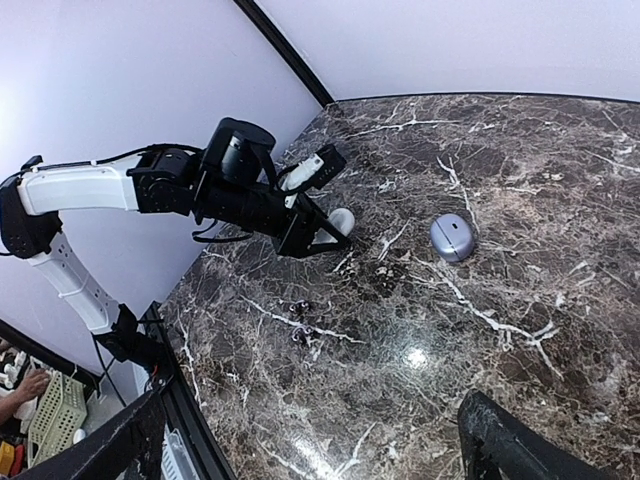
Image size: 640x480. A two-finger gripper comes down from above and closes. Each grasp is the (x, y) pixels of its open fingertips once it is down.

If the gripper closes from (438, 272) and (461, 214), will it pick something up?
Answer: Yes

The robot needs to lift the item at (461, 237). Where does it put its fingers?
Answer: [[429, 255], [479, 229]]

